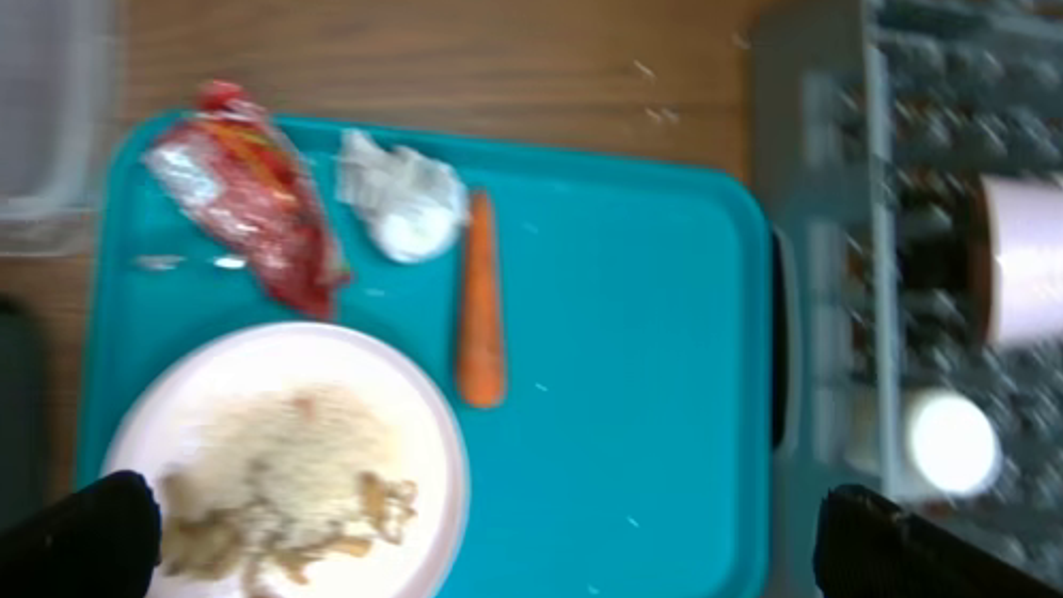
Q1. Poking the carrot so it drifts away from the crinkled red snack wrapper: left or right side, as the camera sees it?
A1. left

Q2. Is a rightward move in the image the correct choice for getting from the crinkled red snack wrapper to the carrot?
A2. yes

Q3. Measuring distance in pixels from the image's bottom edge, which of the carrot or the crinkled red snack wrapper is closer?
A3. the carrot

